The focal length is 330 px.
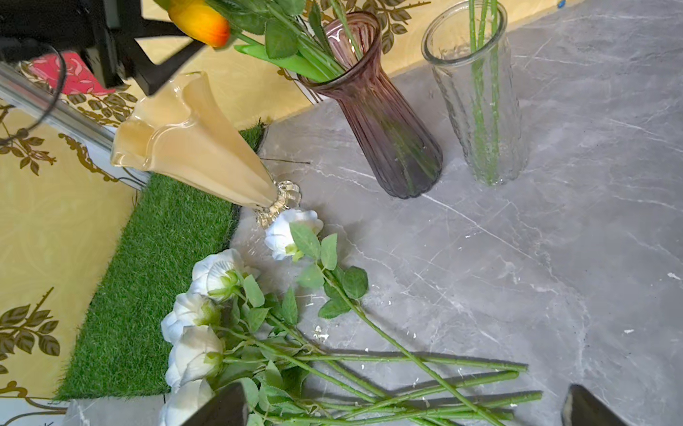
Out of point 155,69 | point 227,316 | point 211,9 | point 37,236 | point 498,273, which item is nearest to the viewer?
point 211,9

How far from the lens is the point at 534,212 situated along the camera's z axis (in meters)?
0.36

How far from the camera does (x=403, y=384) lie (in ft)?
1.19

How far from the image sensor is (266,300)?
1.710ft

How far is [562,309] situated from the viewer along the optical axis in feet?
1.00

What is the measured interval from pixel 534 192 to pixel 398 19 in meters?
0.38

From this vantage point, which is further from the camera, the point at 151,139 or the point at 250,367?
the point at 250,367

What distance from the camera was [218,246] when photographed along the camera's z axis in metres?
0.63

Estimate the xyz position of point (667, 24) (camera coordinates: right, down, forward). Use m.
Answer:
(0.436, -0.238, 0.371)

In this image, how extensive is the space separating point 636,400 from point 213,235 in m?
0.64

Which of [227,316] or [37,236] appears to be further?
[37,236]

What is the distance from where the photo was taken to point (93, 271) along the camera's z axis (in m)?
0.80

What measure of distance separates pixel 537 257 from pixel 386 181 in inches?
8.26

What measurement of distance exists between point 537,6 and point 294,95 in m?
0.49

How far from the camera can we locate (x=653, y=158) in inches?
12.43

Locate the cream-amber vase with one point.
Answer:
[189, 143]

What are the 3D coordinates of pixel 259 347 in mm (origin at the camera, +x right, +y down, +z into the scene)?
(-105, 170, 470)

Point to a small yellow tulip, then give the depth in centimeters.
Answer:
(199, 23), 27.3 centimeters

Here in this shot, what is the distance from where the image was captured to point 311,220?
20.06 inches
